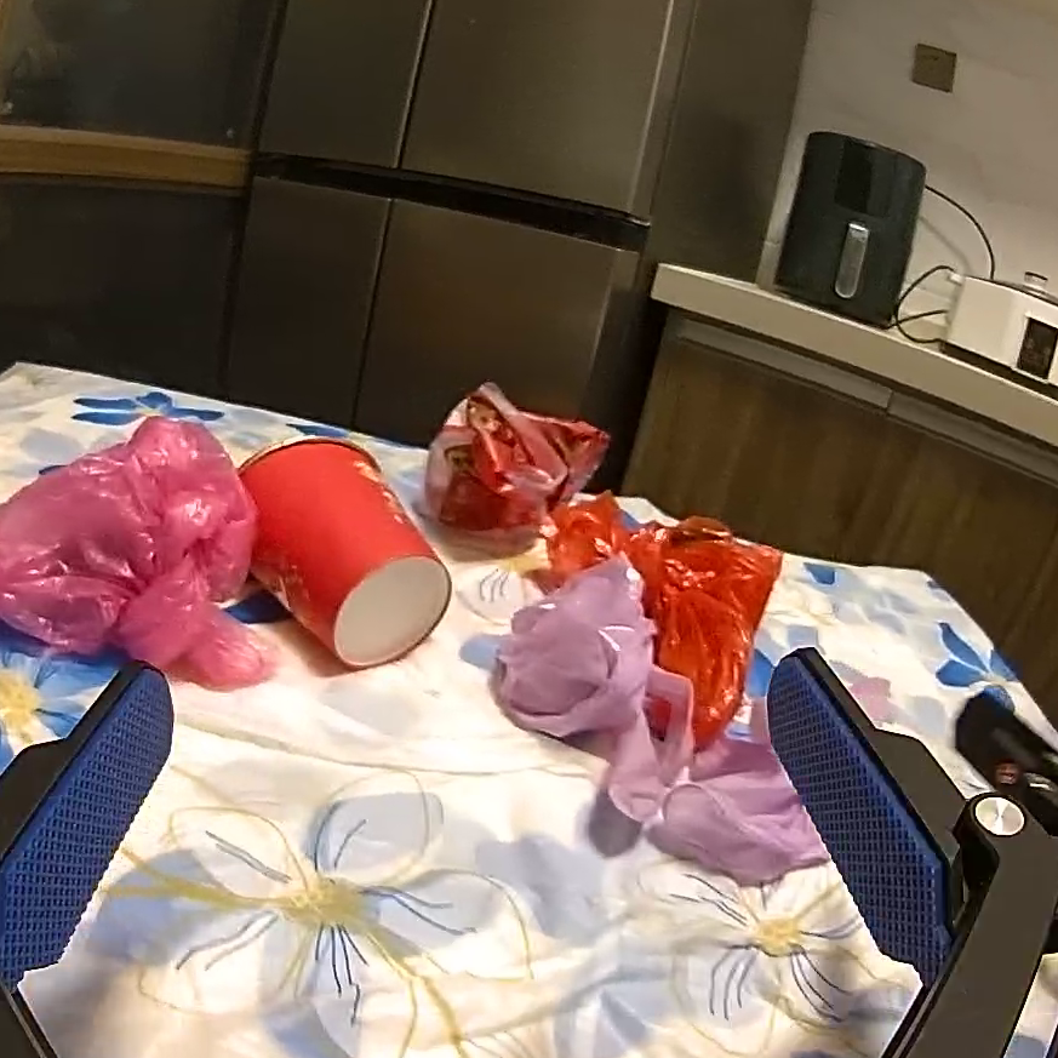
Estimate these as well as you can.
### If the robot was trying to centre the red plastic bag near (705, 618), did its aim overshoot to the right?
no

### If this photo were mirrored side-to-side, on which side of centre would the crumpled pink bag near (118, 545) be: left or right?
right

